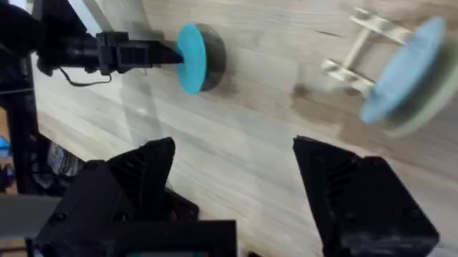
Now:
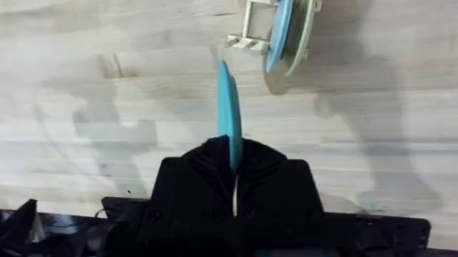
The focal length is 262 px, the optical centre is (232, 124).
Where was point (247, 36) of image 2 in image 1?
[349, 67]
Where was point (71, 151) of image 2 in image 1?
[122, 115]
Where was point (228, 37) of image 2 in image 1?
[325, 61]
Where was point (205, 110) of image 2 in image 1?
[265, 129]
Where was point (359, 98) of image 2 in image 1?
out of view
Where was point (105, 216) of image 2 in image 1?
hidden
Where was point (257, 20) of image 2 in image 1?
[369, 53]
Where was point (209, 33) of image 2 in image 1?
[304, 50]
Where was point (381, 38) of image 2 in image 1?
out of view
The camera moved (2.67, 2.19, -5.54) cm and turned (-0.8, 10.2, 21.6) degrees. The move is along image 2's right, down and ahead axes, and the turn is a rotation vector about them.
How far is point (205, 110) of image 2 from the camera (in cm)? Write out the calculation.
Match in image 1: (265, 129)
Lens distortion: small
Without the rotation = (265, 129) rotated by (0.8, -10.2, -21.6) degrees = (218, 122)
Parallax in x = 218 − 205 = 13 px
Pixels from centre = 218 − 232 = -14 px
Depth = (focal length × move right − pixels from centre × move ahead) / parallax = (262 × 2.67 − (-14) × (-5.54)) / 13 = (699.54 − 77.56) / 13 = 621.98 / 13 = 47.8 cm
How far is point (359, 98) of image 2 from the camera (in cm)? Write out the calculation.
Match in image 1: out of view, so can't triangulate
Estimated depth ≈ 41.4 cm
